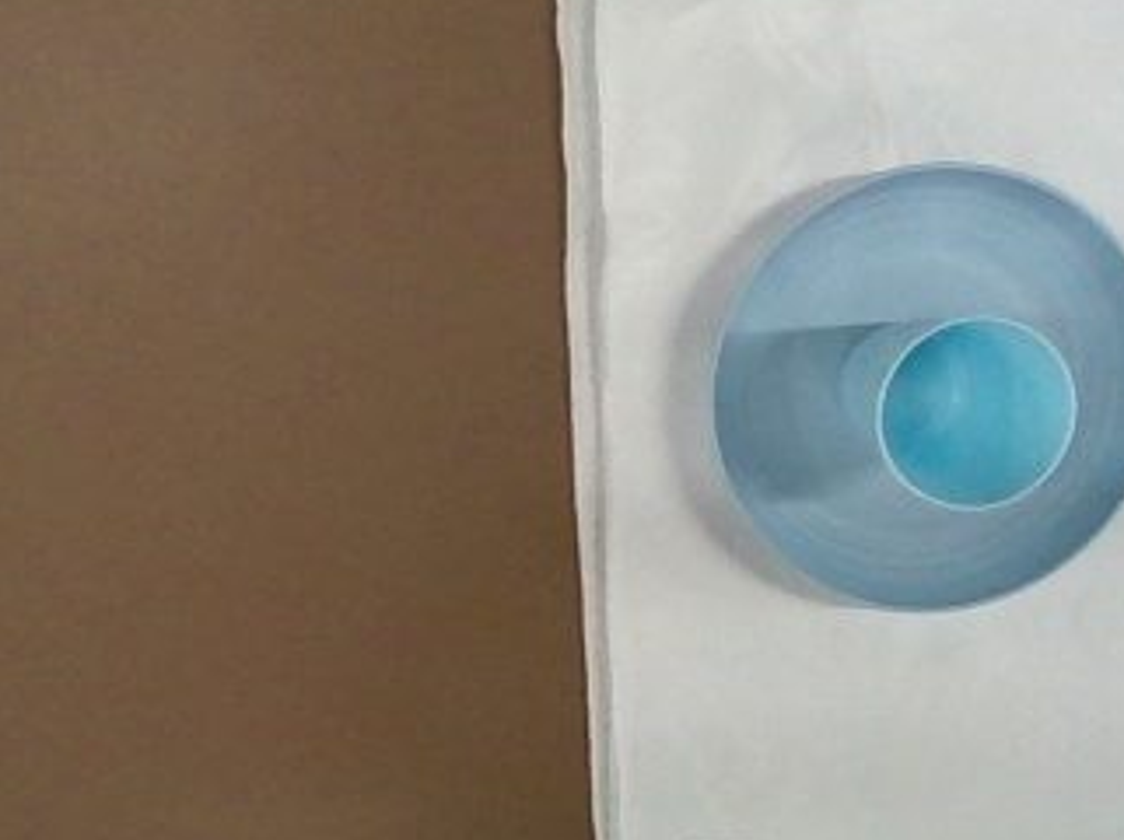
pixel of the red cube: Can't see any red cube
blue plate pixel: (817, 351)
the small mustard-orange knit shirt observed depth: Not in this picture
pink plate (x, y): Not in the image
